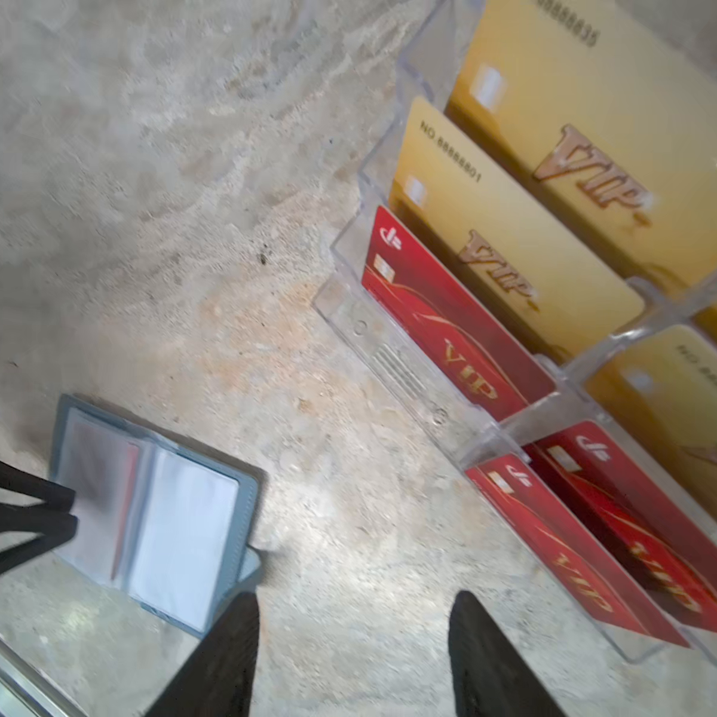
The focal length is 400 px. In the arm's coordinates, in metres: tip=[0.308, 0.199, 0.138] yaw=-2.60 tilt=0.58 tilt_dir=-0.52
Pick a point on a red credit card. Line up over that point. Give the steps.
Red credit card: at (452, 327)
Going straight down, the gripper lands at: (413, 493)
Error right in the picture ≈ 0.023 m
Error up in the picture ≈ 0.074 m
Picture right, in the arm's axes = (cos(yaw), sin(yaw)) = (cos(-2.60), sin(-2.60)) = (-0.857, -0.516)
Picture up, in the arm's axes = (-sin(yaw), cos(yaw)) = (0.516, -0.857)
Move = error right * picture right + error up * picture up = 0.023 * (-0.857, -0.516) + 0.074 * (0.516, -0.857) = (0.018, -0.075) m
Target = tip + move = (0.308, 0.199) + (0.018, -0.075) = (0.326, 0.124) m
Distance to move = sqrt(0.018^2 + (-0.075)^2) = 0.077 m
Already lined up (within 0.02 m)? 0.077 >= 0.02, so no
